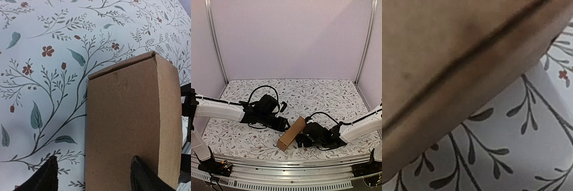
Q1. Could you estimate how far the surface at (390, 188) is from the camera?
A. 10 in
B. 20 in
C. 5 in
A1. C

Q2. The surface at (477, 153) is how far from the camera?
A. 7 in
B. 2 in
C. 3 in
D. 5 in
A2. D

Q3. Order the surface at (543, 17) and the surface at (438, 155) by distance to the camera: which is closest?
A. the surface at (543, 17)
B. the surface at (438, 155)
A3. A

Q4. Guess how far the surface at (515, 185) is from the lens.
A. 4 in
B. 8 in
C. 2 in
D. 1 in
A4. A

Q5. I need to know if the surface at (572, 154) is closer than 2 in to the camera.
A. No
B. Yes
A5. A

Q6. Camera distance of the surface at (486, 170)?
A. 6 in
B. 3 in
C. 9 in
D. 5 in
A6. D

